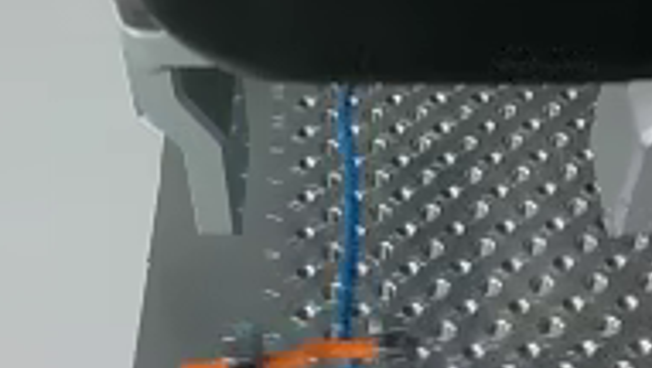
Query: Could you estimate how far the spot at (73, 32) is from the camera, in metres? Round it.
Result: 0.55 metres
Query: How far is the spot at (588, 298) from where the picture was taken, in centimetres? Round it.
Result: 39 centimetres
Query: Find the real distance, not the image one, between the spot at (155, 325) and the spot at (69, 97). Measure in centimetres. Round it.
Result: 17 centimetres
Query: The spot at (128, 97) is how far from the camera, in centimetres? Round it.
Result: 51 centimetres
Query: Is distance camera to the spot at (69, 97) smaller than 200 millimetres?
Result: no
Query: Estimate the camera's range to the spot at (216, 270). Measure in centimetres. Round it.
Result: 41 centimetres
